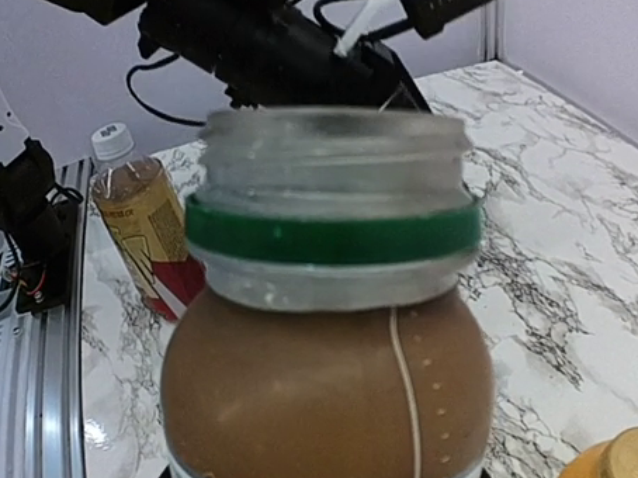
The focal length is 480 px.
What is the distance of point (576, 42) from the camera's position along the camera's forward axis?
0.621 metres

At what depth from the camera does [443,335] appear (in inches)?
2.23

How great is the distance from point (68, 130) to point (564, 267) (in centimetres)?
68.7

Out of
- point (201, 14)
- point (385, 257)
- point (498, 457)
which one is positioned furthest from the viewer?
point (498, 457)

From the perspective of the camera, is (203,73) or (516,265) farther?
(203,73)

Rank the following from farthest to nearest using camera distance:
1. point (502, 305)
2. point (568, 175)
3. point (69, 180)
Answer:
point (69, 180) > point (568, 175) > point (502, 305)

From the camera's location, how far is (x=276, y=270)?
2.11 inches

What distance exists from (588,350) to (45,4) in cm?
74.6

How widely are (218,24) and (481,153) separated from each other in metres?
0.428

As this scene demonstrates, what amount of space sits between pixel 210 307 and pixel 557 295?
41.0 cm

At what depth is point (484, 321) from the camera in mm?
393

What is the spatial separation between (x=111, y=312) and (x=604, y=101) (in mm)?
704

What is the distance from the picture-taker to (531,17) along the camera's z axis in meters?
0.694

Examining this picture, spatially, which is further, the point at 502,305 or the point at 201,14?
the point at 502,305

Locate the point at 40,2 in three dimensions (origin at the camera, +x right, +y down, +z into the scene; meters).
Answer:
(-0.380, -0.322, 0.531)

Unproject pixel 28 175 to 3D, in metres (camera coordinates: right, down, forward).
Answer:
(-0.304, -0.065, 0.443)

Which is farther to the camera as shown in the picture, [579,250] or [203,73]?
[203,73]

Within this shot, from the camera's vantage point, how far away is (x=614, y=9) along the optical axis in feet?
1.720

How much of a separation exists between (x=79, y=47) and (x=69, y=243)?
0.287m

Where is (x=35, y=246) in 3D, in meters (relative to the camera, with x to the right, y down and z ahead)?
(-0.325, 0.011, 0.493)

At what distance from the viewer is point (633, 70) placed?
53.8cm

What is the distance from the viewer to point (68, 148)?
0.676 m

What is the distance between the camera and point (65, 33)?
57.3 cm
